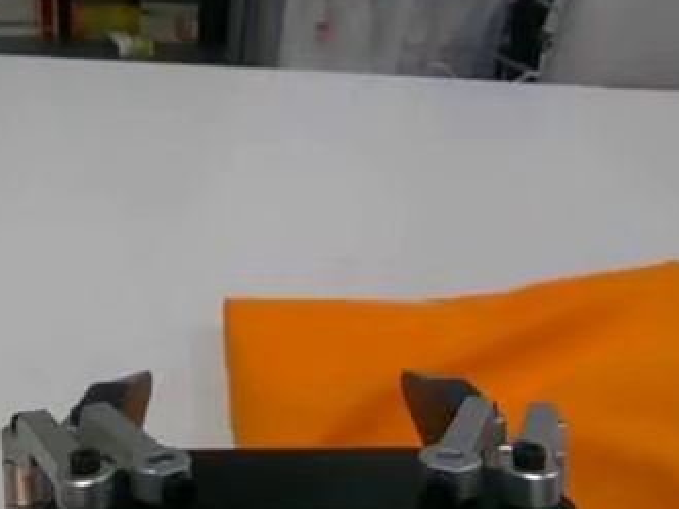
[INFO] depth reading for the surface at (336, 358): 29.7 centimeters.
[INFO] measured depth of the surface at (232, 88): 56.8 centimeters.
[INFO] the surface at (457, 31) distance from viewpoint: 200.8 centimeters.
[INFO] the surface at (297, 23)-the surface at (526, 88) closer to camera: The surface at (526, 88).
